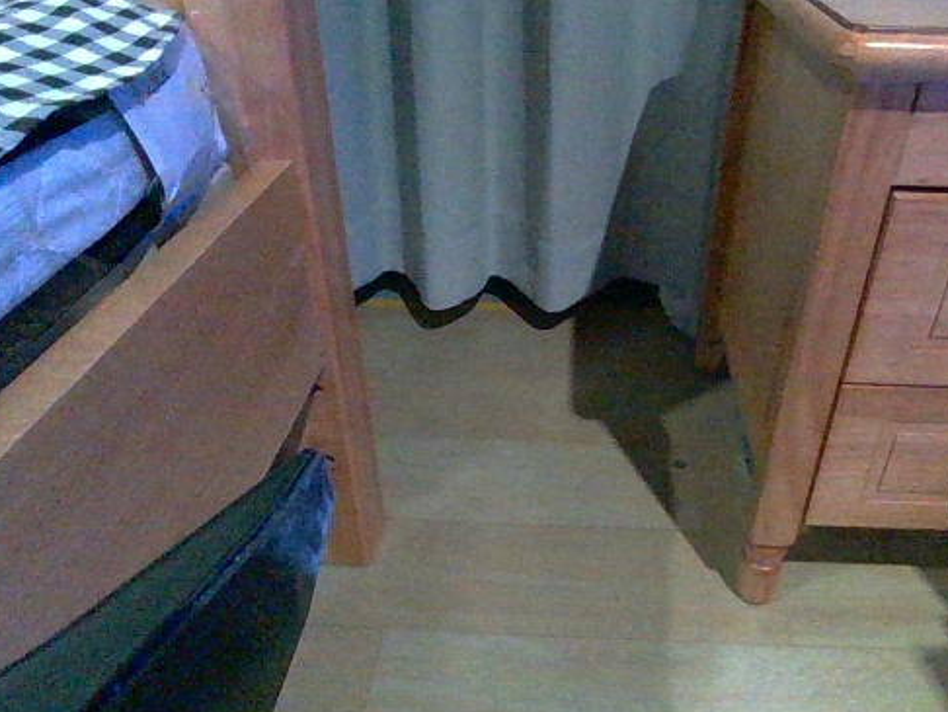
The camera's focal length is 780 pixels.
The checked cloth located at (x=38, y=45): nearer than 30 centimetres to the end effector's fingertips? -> No
